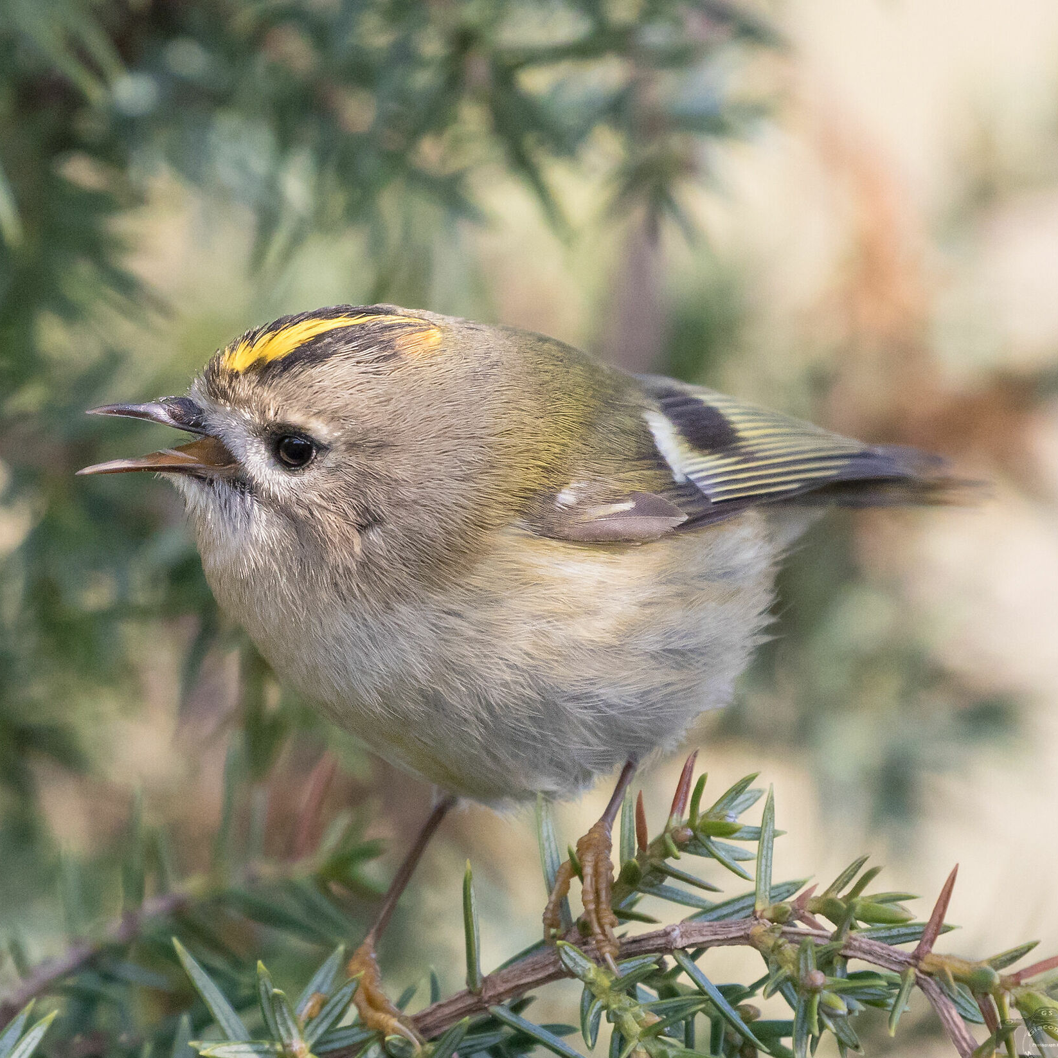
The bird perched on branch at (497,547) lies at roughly 19.0 cm from the camera.
